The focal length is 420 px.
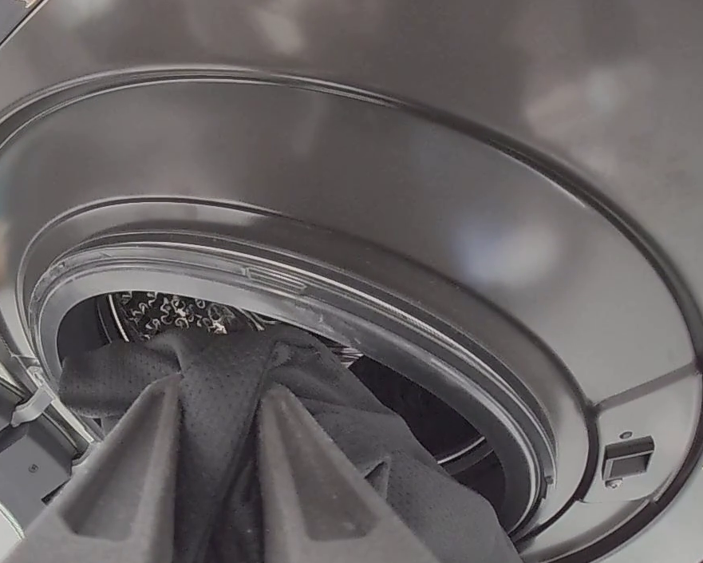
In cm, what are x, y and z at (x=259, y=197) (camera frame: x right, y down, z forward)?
(-2.8, -2.5, 12.5)

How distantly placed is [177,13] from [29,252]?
168 millimetres

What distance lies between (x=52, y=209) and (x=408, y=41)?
0.162 m

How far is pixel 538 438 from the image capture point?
0.176 metres

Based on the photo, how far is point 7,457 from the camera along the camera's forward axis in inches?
10.31

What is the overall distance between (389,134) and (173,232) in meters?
0.089

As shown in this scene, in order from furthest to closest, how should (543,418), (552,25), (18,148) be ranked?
1. (543,418)
2. (18,148)
3. (552,25)

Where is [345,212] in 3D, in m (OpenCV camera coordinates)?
(-0.002, -0.020, 0.123)

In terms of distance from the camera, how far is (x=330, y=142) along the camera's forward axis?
105 millimetres

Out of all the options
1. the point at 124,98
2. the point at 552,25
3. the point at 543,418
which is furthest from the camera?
the point at 543,418

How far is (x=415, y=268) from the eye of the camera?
0.441 feet

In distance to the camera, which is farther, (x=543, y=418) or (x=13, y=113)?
(x=543, y=418)

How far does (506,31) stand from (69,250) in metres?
0.191

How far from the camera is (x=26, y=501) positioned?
280mm

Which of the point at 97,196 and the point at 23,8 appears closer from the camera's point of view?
the point at 23,8

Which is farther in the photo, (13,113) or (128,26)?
(13,113)

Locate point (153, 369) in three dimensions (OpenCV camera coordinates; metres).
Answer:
(-0.044, 0.022, 0.090)

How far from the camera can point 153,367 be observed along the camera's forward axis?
90 mm

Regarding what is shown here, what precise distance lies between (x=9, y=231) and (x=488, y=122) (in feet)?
0.733

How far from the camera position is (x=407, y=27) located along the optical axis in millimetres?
79

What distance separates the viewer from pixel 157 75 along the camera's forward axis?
0.093m

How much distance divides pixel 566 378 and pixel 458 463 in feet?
0.639

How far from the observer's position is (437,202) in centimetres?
11.3
